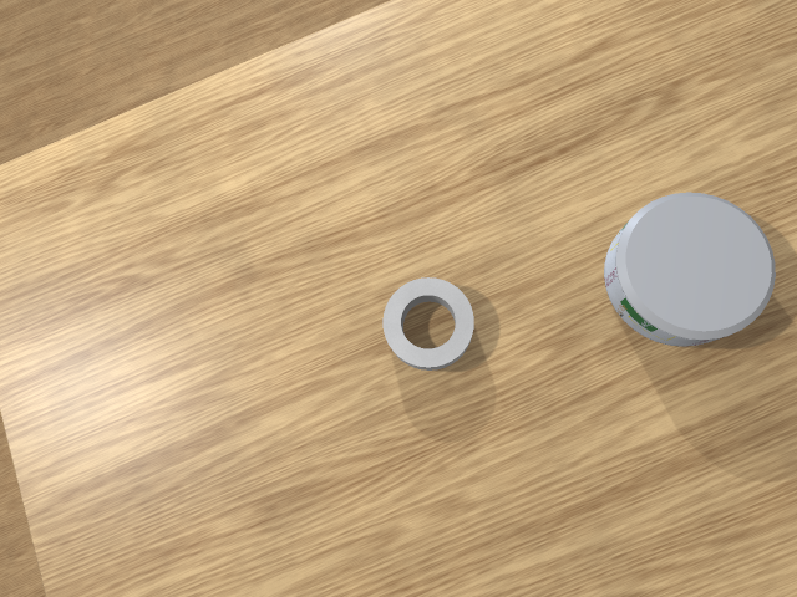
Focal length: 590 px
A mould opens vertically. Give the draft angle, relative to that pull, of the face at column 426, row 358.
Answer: 90 degrees
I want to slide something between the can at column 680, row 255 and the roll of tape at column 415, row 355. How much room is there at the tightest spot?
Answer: 82 mm
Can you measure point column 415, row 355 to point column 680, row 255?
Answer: 157 mm
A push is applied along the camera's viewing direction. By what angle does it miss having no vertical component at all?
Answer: 77 degrees
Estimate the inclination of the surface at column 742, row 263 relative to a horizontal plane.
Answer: 0 degrees
